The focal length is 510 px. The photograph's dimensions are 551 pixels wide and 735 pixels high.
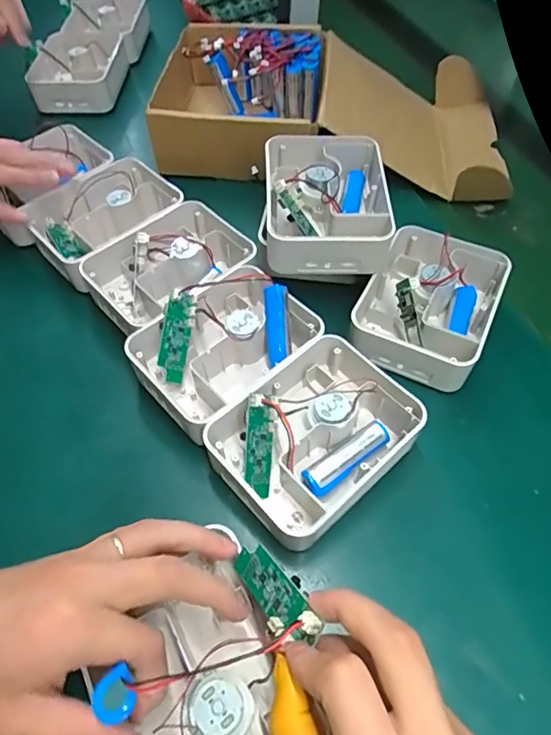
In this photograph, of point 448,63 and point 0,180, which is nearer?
point 0,180

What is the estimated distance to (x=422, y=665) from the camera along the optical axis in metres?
0.195

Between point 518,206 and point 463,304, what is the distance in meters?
0.201

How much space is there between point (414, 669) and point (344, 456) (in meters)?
0.159

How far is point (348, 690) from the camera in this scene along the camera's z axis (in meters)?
0.186

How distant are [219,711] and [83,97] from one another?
63.5 centimetres

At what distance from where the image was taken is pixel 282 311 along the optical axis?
14.80 inches

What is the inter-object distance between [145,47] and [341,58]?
31.0 centimetres

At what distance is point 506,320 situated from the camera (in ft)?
1.446

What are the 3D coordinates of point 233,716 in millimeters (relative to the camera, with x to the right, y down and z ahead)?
(-20, 170, 246)

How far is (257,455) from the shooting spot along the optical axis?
336 mm

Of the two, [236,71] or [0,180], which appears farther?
[236,71]

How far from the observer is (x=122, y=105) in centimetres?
63.9

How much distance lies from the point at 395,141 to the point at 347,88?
7.7 centimetres

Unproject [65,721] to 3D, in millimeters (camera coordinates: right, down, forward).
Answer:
(-91, 153, 219)

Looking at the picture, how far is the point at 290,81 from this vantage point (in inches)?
21.93

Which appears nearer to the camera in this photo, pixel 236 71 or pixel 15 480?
pixel 15 480

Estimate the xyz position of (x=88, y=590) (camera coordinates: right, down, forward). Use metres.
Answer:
(-0.088, 0.104, 0.237)

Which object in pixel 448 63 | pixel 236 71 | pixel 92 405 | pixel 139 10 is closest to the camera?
pixel 92 405

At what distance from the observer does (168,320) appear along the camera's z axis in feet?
1.246

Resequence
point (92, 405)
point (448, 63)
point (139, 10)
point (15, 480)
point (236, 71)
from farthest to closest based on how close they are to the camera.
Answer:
point (139, 10) → point (448, 63) → point (236, 71) → point (92, 405) → point (15, 480)

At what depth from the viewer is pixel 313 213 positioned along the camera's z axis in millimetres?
436

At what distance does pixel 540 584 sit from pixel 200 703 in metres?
0.215
